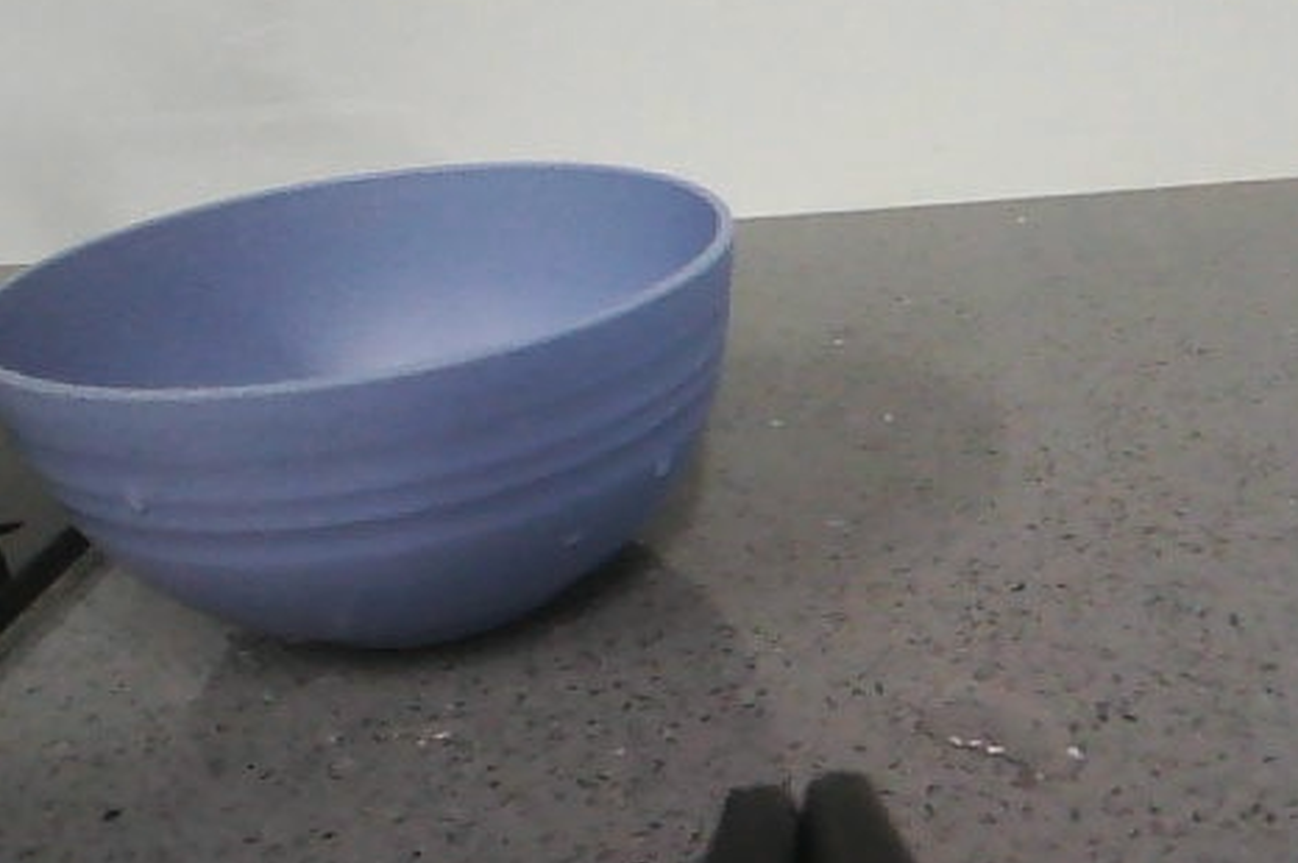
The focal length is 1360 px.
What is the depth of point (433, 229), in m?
0.350
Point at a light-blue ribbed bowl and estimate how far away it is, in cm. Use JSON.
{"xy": [371, 402], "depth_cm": 21.5}
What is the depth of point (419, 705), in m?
0.264
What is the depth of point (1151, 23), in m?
0.526
